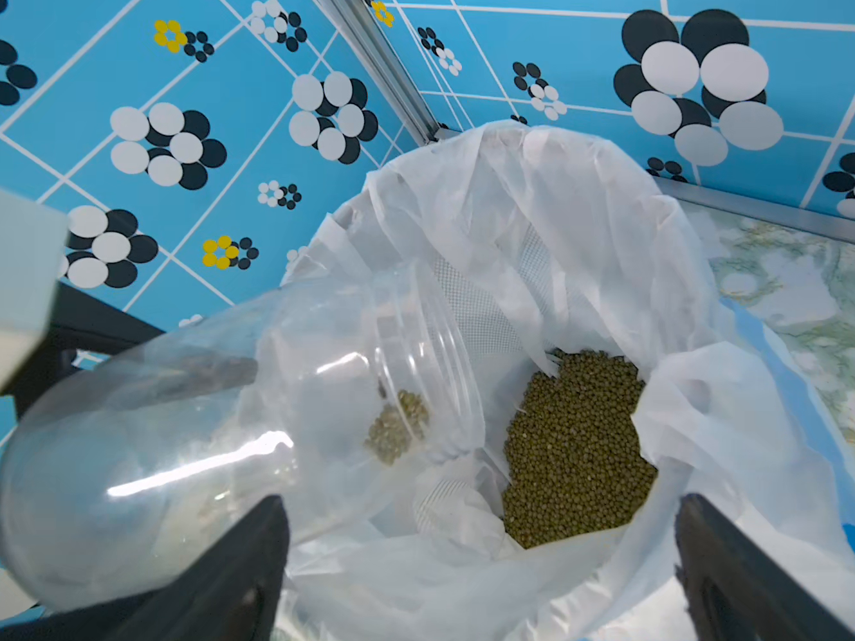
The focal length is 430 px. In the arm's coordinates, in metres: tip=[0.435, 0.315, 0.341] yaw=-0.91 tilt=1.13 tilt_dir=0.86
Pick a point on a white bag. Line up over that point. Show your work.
White bag: pixel (565, 217)
Spot straight below the gripper: (632, 583)
Error right in the image ≈ 0.017 m, ignoring height (the point only appears left of the landing spot because of the viewpoint)
Error up in the image ≈ 0.163 m
Image right, in the arm's axes = (cos(yaw), sin(yaw)) = (cos(-0.91), sin(-0.91)) = (0.614, -0.790)
Image up, in the arm's axes = (-sin(yaw), cos(yaw)) = (0.790, 0.614)
Move = error right × image right + error up × image up = 0.017 × (0.614, -0.790) + 0.163 × (0.790, 0.614) = (0.139, 0.087) m
Goal = tip + move = (0.435, 0.315) + (0.139, 0.087) = (0.574, 0.402) m
Distance to move = √(0.139² + 0.087²) = 0.164 m
Lined up to begin with (within 0.02 m)? 0.164 ≥ 0.02, so no
